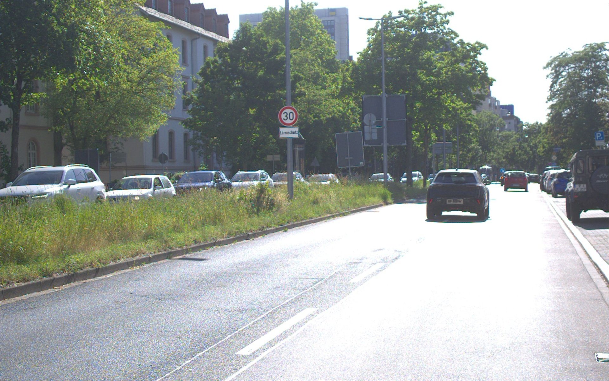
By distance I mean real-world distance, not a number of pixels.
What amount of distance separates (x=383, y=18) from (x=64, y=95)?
1863 cm

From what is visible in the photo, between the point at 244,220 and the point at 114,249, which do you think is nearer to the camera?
the point at 114,249

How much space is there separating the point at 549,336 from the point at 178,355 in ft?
11.9

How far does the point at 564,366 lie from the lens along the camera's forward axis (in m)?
8.80

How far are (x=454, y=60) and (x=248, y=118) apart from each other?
13.8 m

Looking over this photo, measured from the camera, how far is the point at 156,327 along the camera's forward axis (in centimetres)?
1047

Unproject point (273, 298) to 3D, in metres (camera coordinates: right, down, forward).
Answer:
(-0.34, 1.31, 12.81)

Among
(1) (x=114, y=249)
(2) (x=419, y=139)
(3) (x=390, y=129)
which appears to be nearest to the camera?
(1) (x=114, y=249)

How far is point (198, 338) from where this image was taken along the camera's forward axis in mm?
9947

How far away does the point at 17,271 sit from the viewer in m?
13.3

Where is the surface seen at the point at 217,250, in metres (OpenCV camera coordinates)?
(-1.59, 1.18, 20.40)

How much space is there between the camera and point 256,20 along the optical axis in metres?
77.8

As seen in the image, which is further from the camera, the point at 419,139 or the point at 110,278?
the point at 419,139

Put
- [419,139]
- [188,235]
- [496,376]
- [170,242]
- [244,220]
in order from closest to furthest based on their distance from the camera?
[496,376]
[170,242]
[188,235]
[244,220]
[419,139]

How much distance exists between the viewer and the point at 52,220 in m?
15.1

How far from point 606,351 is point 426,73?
177 ft

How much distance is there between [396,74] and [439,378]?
56.2 metres

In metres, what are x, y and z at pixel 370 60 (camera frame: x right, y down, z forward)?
(4.02, -7.34, 63.80)

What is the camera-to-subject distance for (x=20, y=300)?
12.7 meters

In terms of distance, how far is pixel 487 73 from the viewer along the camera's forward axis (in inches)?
2573

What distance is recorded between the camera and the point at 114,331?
1034 centimetres

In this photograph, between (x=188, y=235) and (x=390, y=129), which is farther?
(x=390, y=129)

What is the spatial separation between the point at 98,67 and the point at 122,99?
8.73 meters
